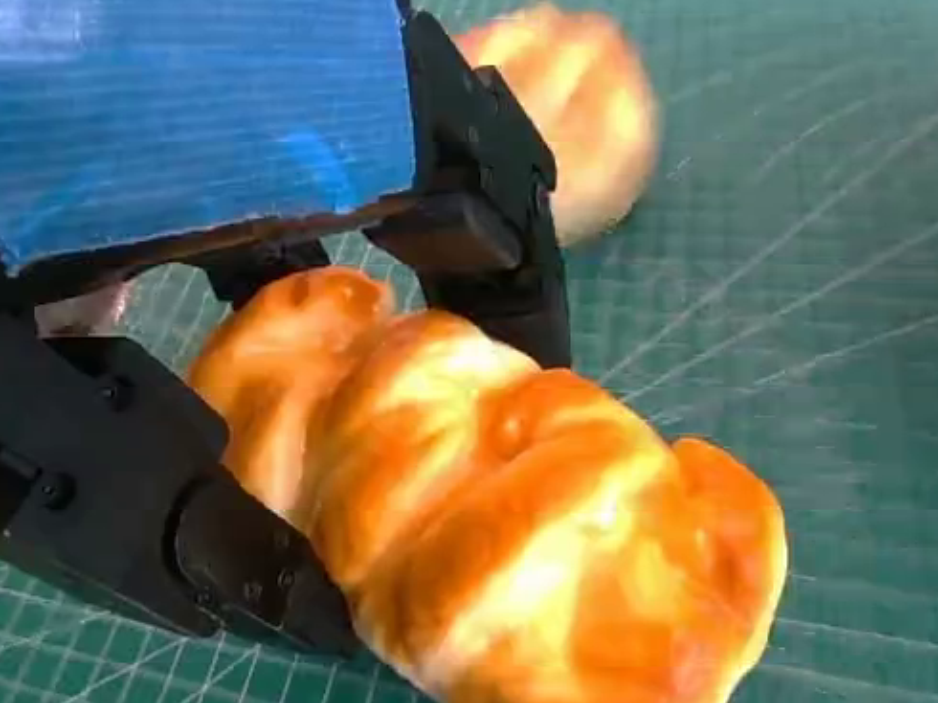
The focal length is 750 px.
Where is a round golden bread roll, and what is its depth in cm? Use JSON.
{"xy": [567, 66], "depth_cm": 21.4}
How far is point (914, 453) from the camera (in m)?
0.174
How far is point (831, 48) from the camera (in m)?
0.268
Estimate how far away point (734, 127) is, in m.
0.252
